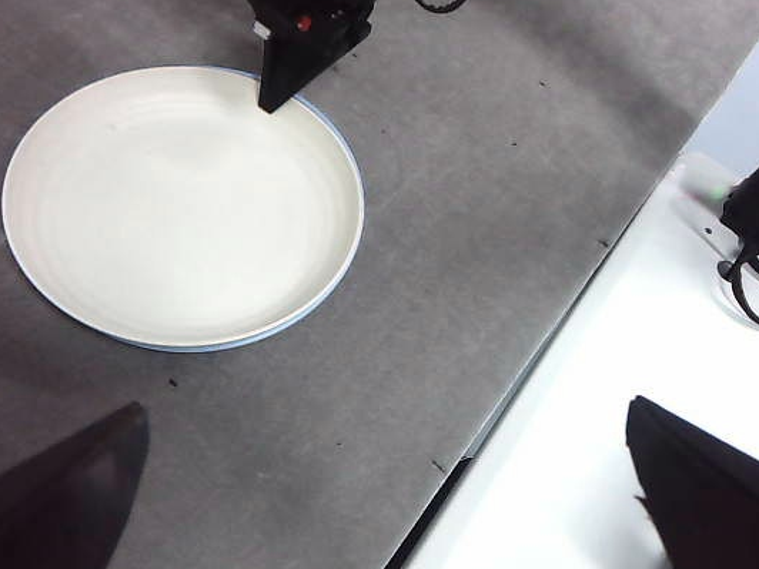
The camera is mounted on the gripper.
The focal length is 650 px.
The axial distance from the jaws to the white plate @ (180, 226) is two hundred eighty-three millimetres.
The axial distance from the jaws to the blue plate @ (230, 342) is two hundred twenty-five millimetres.
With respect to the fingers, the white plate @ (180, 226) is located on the left.
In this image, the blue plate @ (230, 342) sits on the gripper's left.
